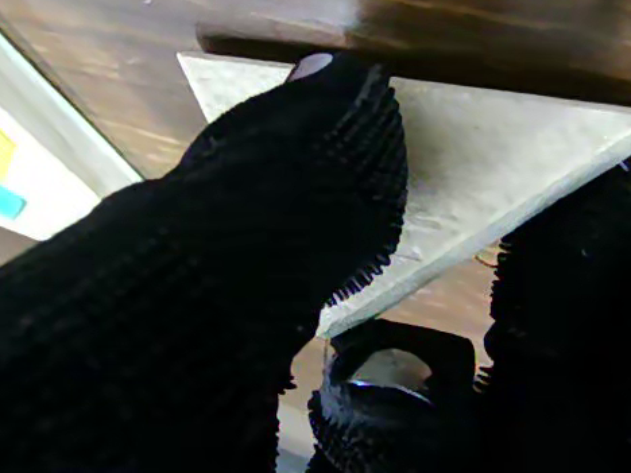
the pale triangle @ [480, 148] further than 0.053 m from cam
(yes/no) yes
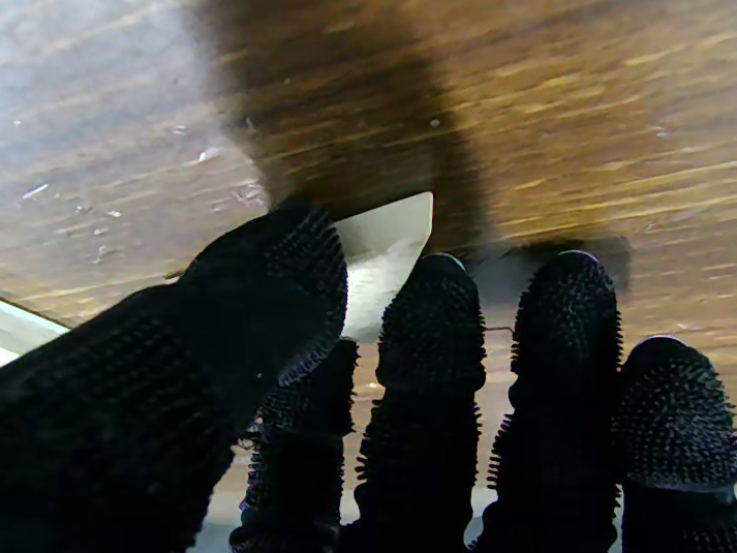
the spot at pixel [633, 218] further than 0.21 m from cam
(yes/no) no
